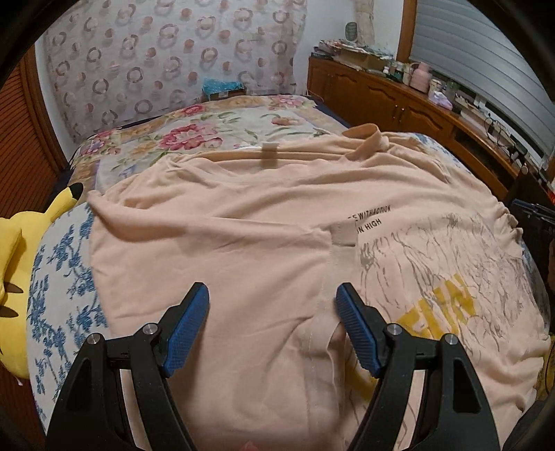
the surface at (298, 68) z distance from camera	1.526 m
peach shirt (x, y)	(242, 221)
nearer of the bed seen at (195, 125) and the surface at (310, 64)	the bed seen at (195, 125)
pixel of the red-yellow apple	no red-yellow apple in this image
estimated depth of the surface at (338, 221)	0.161 m
